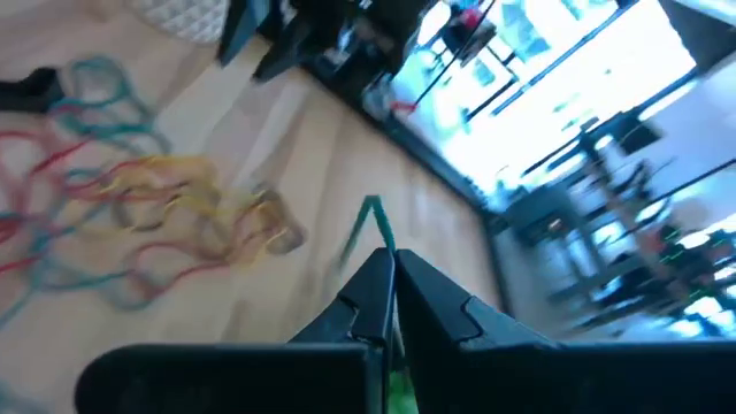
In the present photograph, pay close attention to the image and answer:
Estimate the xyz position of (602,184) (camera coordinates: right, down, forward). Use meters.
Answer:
(2.140, -0.183, 3.377)

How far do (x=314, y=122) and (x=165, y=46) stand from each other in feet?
0.649

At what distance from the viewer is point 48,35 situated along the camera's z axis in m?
0.307

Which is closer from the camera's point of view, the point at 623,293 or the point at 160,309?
the point at 160,309

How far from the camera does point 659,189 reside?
123.18 inches

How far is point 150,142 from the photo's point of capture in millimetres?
316

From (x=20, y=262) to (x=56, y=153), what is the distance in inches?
3.35

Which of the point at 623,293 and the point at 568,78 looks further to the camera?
the point at 568,78

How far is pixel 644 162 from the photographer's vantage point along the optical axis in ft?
10.673

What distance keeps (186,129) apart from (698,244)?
11.827ft

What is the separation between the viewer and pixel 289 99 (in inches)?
20.10

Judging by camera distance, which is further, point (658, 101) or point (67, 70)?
point (658, 101)

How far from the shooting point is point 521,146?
4.100 metres

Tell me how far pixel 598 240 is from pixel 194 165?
3518 millimetres

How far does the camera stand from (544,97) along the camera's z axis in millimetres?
3976

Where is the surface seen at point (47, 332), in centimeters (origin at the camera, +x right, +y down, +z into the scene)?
(-17.3, 7.0, 20.2)

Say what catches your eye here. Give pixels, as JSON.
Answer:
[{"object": "green band", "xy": [377, 230]}]

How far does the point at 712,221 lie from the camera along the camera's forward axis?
9.222 feet
